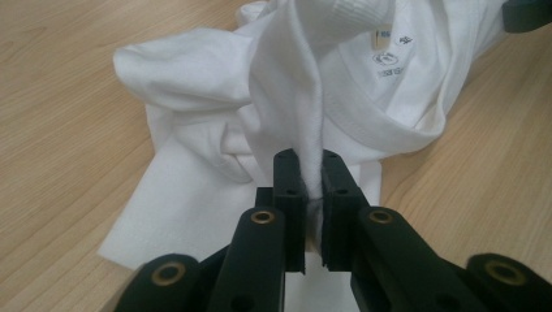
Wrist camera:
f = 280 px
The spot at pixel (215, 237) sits 14.6 centimetres from the camera.
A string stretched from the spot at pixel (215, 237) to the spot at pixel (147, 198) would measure 4.3 centimetres.
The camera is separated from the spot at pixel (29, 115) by 18.5 centimetres.
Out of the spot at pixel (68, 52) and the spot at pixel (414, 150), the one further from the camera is the spot at pixel (68, 52).
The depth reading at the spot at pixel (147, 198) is 15.1 centimetres.
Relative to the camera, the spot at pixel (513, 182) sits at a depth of 16.8 centimetres.
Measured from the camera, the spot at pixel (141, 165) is 16.9 centimetres away.
